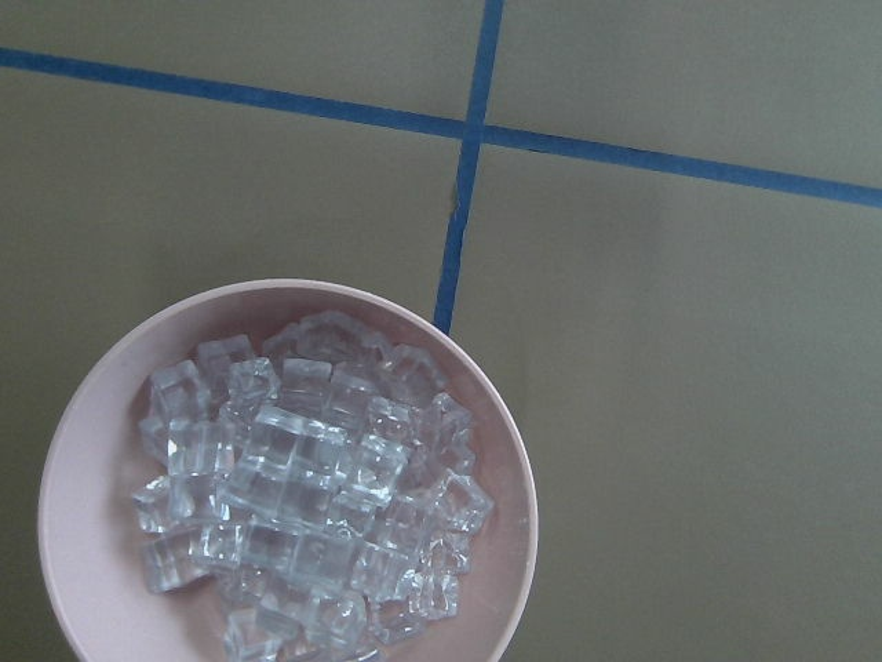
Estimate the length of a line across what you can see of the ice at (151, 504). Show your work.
True span ≈ 2.3 cm
Opposite edges: (150, 483), (154, 531)
Apparent span = √((154 − 150)² + (531 − 483)²) = 48 px
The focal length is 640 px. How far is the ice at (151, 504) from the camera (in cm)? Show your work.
Distance = focal length × true span / apparent span = 640 × 2.3 / 48 = 30.7 cm
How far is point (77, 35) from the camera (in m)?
0.347
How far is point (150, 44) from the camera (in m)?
0.347
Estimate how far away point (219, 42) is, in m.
0.347
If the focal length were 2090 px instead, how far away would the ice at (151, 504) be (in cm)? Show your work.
Distance = focal length × true span / apparent span = 2090 × 2.3 / 48 = 100.1 cm
